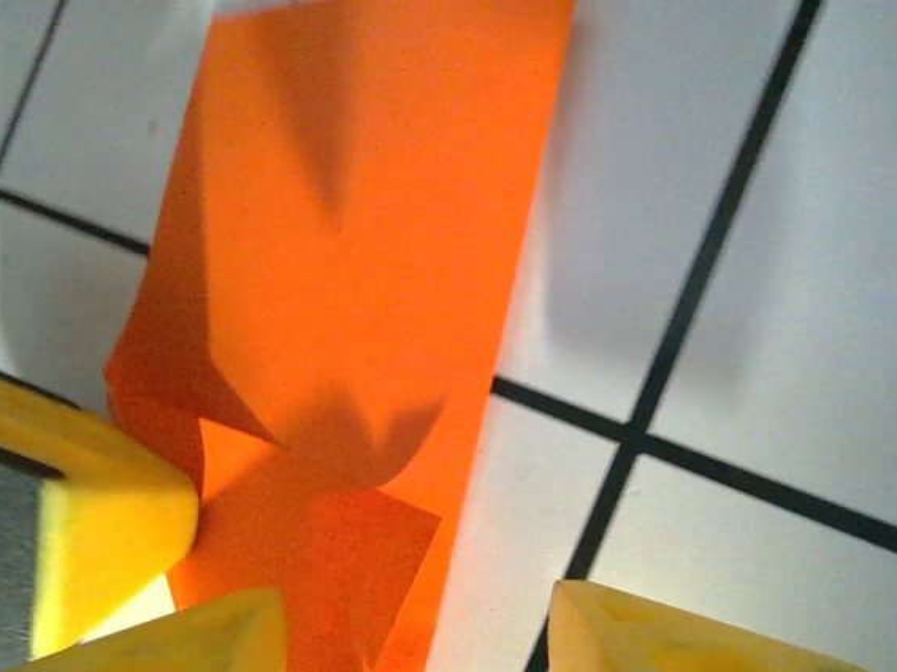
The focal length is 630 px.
What is the separation between the fingertips and the creased orange sheet at [303, 357]? -> 2.5 inches.
